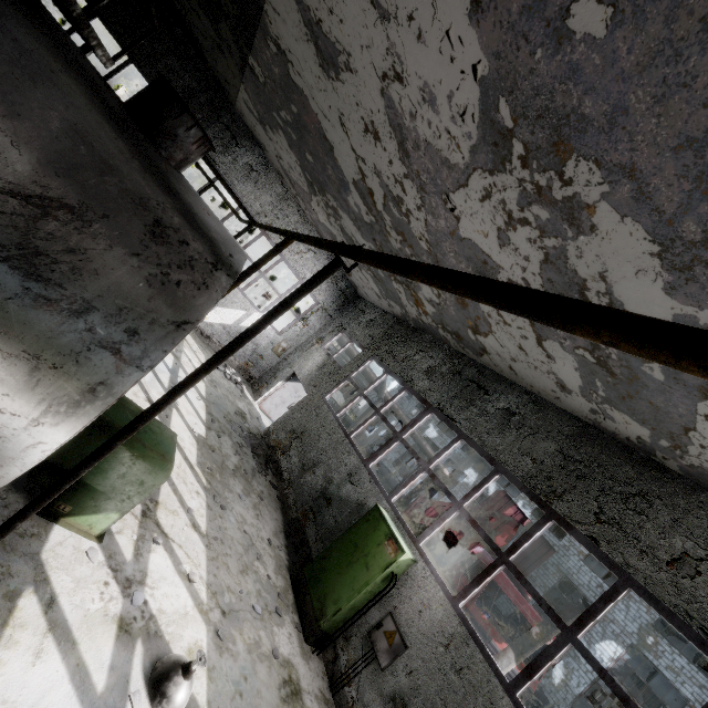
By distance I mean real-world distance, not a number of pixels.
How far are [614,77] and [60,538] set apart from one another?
7.11 m

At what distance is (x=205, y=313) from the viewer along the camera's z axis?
10.0 feet

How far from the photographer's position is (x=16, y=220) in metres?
2.21

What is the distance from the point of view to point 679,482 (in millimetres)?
5680

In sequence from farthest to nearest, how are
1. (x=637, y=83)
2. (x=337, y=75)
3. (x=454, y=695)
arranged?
(x=337, y=75)
(x=454, y=695)
(x=637, y=83)

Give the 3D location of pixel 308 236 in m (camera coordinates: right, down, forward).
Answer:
(-0.60, -1.54, 4.63)

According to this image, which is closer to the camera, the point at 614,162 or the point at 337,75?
the point at 614,162

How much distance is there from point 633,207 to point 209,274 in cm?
408

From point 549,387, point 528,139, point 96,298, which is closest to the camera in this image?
point 96,298

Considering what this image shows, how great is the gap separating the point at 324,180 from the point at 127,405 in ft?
27.3

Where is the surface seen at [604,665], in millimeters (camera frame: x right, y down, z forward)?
(14676, 18240, 20734)

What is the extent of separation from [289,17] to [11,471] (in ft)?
25.0

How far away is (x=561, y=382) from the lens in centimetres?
691

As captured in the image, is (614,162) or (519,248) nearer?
(614,162)

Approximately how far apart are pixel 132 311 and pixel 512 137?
4.30m

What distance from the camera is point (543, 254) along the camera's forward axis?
4.91 metres

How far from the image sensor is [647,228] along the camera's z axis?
11.4 ft

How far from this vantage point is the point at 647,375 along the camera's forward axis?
4844 millimetres

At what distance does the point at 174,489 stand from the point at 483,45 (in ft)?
25.6

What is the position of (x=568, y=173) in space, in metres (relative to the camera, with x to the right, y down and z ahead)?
(2.28, -1.92, 3.76)

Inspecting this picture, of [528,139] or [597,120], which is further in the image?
[528,139]

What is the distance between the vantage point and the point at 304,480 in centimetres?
1041

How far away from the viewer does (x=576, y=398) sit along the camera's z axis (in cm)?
686
